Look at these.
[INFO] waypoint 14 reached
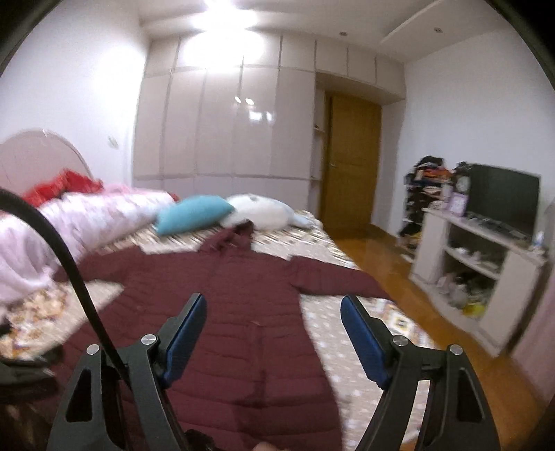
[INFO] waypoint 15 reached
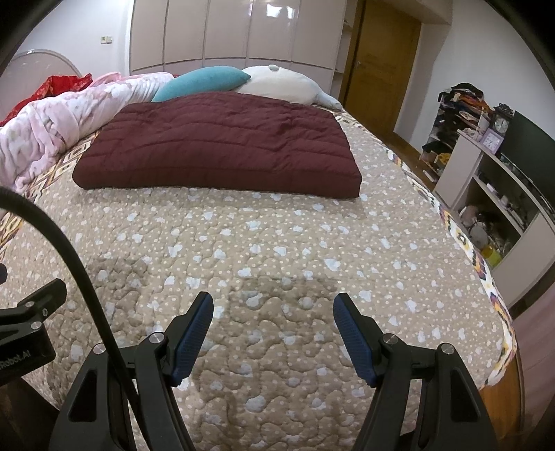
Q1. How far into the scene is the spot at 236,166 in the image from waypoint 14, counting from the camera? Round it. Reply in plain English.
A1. I'd say 218 cm.

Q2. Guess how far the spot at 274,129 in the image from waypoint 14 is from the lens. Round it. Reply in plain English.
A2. 209 cm, roughly.

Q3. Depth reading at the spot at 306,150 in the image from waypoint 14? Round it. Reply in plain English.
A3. Its depth is about 221 cm.

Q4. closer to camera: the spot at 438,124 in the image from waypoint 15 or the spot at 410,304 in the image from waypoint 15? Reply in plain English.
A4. the spot at 410,304 in the image from waypoint 15

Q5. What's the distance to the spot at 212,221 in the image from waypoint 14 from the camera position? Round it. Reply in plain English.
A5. 107 cm or so.

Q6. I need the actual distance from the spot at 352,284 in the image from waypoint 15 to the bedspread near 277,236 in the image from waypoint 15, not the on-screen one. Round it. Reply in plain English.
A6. I'd say 10 cm.

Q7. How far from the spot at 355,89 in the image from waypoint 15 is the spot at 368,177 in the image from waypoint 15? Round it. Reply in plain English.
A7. The distance is about 266 cm.

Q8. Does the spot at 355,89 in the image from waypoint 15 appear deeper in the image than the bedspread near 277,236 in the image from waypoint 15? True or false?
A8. true

